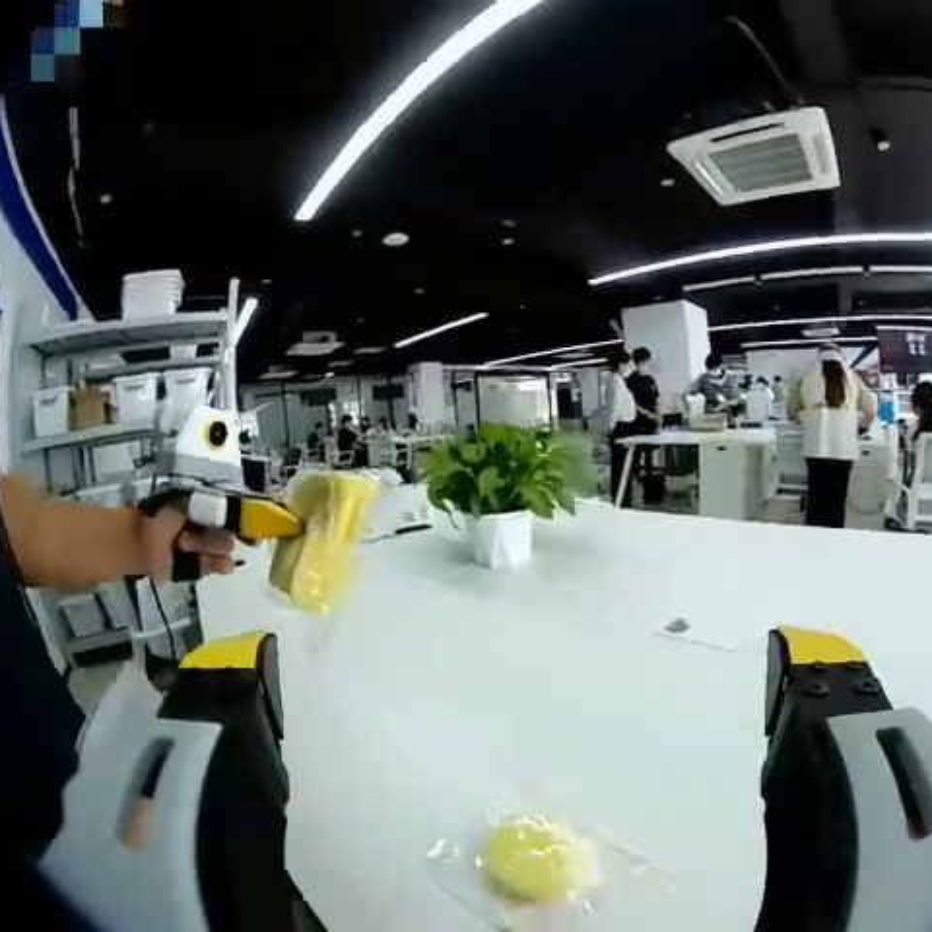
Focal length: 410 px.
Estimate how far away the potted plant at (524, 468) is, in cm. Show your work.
Real span ≈ 26.9 cm
Edges: (464, 516), (561, 439)
Span in the image = sqrt((561 - 464)^2 + (516 - 439)^2) = 124 px
Depth = focal length * real span / span in the image = 410 * 26.9 / 124 = 88.9 cm
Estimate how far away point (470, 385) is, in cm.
571.7
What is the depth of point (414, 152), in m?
1.942
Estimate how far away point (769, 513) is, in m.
2.999
